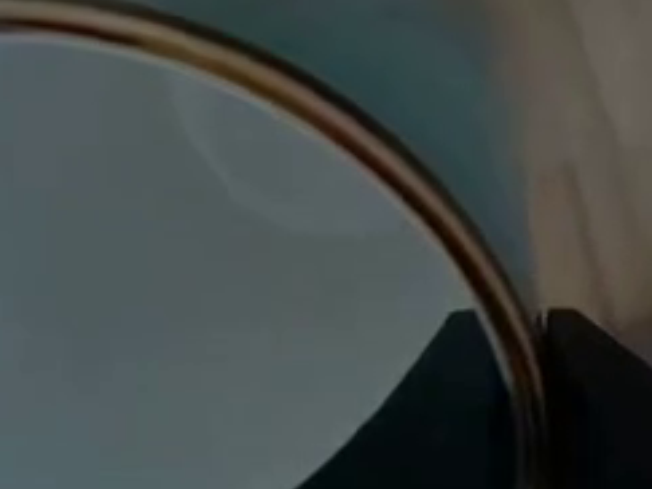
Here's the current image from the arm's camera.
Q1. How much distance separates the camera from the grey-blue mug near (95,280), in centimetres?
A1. About 15.5 centimetres from the camera.

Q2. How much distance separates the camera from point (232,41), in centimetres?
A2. About 8.6 centimetres from the camera.

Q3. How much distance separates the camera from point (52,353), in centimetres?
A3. About 14.8 centimetres from the camera.

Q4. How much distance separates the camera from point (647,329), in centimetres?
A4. About 20.2 centimetres from the camera.

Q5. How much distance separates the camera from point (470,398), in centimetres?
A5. About 7.9 centimetres from the camera.

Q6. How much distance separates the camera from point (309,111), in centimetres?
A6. About 8.7 centimetres from the camera.

